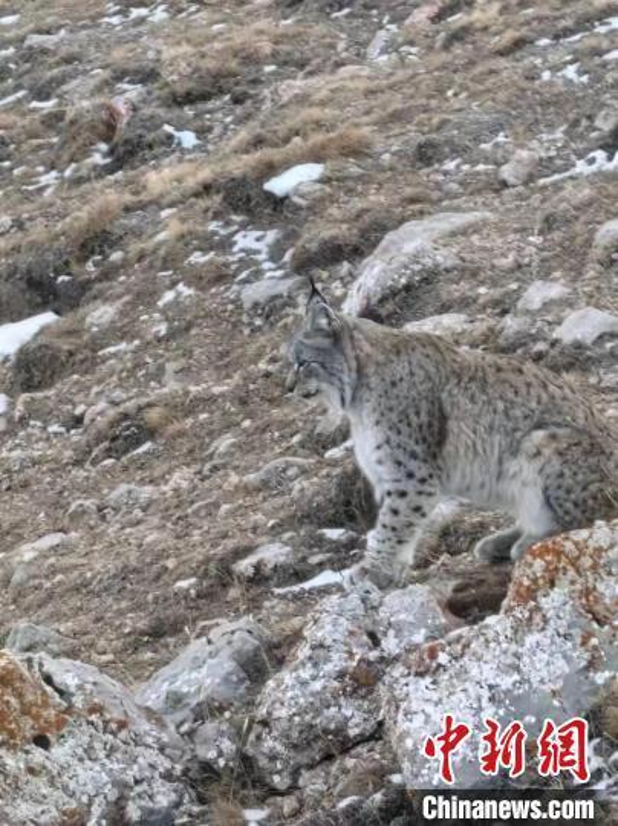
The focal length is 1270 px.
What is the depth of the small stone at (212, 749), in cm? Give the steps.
Opposite edges: (220, 720), (220, 772)
Actual size ≈ 28.2 cm
Size in pixels = 772 − 720 = 52 px
Depth = focal length × actual size / size in pixels = 1270 × 28.2 / 52 = 688.7 cm
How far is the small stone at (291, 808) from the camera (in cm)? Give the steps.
Opposite edges: (291, 794), (291, 818)
Actual size ≈ 12.0 cm
Size in pixels = 818 − 794 = 24 px
Depth = focal length × actual size / size in pixels = 1270 × 12.0 / 24 = 635.0 cm
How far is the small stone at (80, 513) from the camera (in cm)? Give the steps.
Opposite edges: (66, 513), (99, 513)
Actual size ≈ 32.1 cm
Size in pixels = 99 − 66 = 33 px
Depth = focal length × actual size / size in pixels = 1270 × 32.1 / 33 = 1235.4 cm
